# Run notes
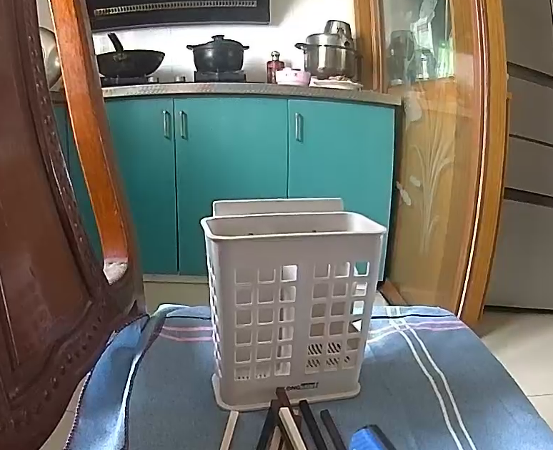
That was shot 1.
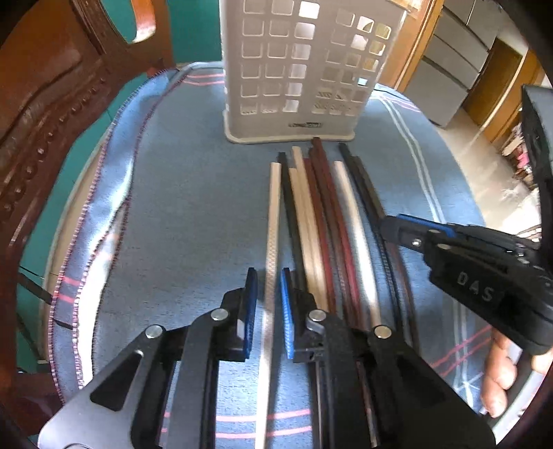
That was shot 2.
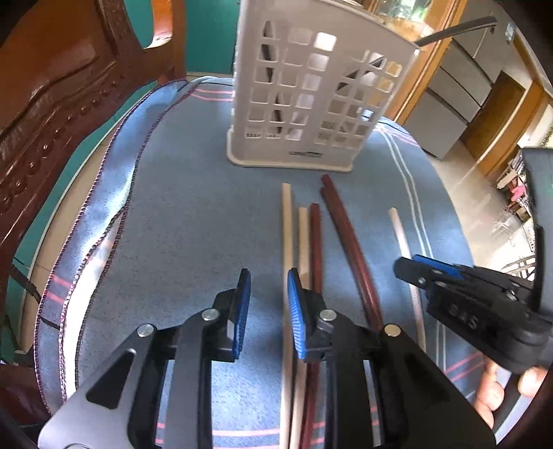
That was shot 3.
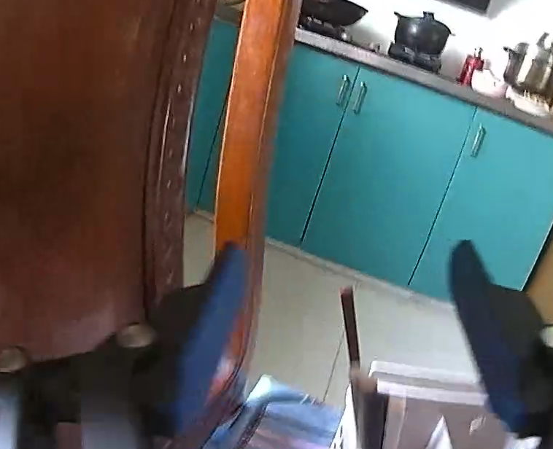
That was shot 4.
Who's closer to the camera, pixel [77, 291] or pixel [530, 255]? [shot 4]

pixel [77, 291]

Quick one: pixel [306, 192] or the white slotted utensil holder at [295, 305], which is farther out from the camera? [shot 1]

pixel [306, 192]

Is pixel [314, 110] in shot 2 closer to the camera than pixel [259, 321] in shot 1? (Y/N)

Y

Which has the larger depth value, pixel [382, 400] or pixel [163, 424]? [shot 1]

pixel [382, 400]

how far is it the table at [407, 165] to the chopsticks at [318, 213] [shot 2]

~146 mm

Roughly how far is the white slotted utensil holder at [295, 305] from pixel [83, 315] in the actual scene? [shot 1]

~169 mm

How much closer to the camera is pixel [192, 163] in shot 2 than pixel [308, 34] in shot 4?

1243 mm

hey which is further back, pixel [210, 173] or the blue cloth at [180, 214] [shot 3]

pixel [210, 173]

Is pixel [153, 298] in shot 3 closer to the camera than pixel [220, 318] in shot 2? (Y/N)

N

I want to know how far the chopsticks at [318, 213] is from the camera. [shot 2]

~156 mm

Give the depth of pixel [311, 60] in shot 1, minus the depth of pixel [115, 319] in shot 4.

1779 mm

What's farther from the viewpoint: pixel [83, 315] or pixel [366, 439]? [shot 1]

pixel [83, 315]

